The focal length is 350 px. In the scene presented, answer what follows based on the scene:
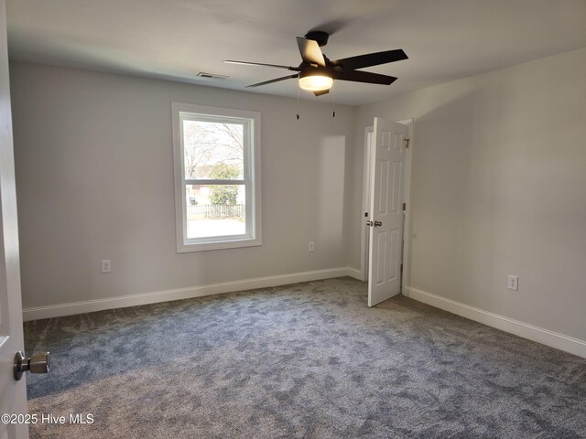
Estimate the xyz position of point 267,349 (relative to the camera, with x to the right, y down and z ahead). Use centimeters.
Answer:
(-21, 107, 290)

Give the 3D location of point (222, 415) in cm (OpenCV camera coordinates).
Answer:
(-41, 116, 209)

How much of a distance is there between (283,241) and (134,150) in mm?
2110

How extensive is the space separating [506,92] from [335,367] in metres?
2.86

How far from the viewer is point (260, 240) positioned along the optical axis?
4.54 metres

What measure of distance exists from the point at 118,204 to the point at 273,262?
6.51 feet

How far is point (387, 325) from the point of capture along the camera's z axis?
3.42 metres

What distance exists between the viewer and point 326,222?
5.05 metres

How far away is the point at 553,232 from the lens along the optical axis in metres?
2.96

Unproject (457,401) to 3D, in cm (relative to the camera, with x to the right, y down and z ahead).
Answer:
(104, 115, 224)

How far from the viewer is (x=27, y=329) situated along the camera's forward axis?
3180 millimetres

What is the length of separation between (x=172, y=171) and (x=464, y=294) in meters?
3.41

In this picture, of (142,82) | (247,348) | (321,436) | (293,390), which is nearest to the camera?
(321,436)

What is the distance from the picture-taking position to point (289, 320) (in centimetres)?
351

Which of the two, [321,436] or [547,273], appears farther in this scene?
[547,273]

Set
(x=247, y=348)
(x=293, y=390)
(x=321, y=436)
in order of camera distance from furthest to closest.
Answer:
(x=247, y=348), (x=293, y=390), (x=321, y=436)

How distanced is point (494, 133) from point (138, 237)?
12.3ft

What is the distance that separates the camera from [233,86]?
4.00m

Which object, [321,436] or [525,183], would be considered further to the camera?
[525,183]

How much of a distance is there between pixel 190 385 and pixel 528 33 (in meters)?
3.37

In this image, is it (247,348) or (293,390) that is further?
(247,348)

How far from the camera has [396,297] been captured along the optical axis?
4250mm

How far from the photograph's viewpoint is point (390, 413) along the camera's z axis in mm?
2111
